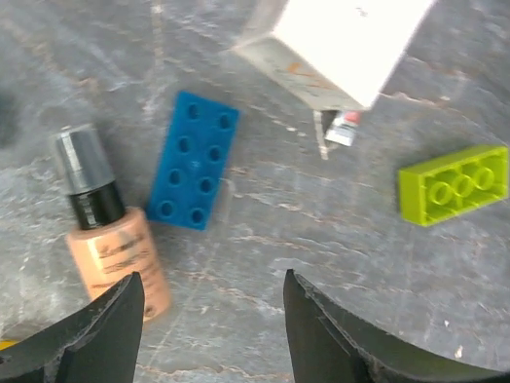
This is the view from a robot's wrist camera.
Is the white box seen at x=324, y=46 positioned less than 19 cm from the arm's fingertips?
Yep.

